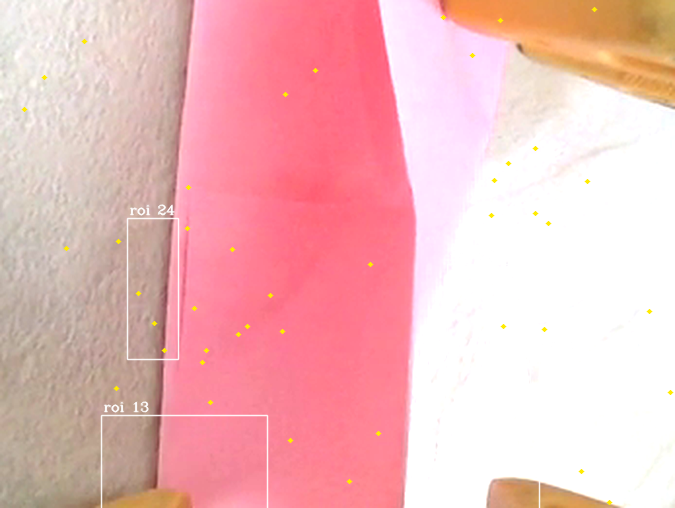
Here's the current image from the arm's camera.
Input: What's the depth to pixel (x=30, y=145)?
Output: Roughly 3.3 in.
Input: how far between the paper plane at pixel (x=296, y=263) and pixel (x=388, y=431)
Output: The distance is about 1.4 in.
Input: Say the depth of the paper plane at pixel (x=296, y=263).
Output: It's about 4.4 in away.
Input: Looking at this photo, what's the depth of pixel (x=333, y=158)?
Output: That's 4.5 in.
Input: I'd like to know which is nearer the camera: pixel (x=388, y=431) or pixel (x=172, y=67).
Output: It looks like pixel (x=172, y=67) is nearer.
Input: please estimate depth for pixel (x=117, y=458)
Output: It's about 3.7 in away.
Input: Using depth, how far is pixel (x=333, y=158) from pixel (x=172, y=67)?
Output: Estimated: 1.2 in.
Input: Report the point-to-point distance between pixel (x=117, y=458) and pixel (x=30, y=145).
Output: Somewhere around 1.6 in.
